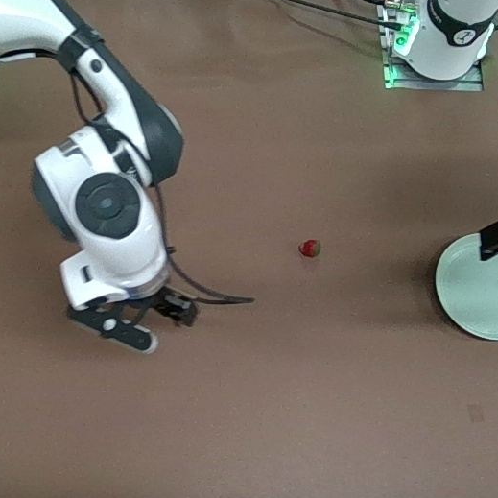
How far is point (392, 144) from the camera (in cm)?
120.3
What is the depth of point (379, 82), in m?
1.242
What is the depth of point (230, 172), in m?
1.183
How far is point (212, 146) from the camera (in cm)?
120.3
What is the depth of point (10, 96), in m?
1.241
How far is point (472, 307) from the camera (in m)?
1.101
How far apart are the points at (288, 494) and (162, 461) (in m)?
0.207
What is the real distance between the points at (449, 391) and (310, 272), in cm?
30.7
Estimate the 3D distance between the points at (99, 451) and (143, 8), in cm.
89.3
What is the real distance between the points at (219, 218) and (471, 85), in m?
0.586
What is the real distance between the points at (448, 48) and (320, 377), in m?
0.673
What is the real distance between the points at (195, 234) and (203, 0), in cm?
51.9
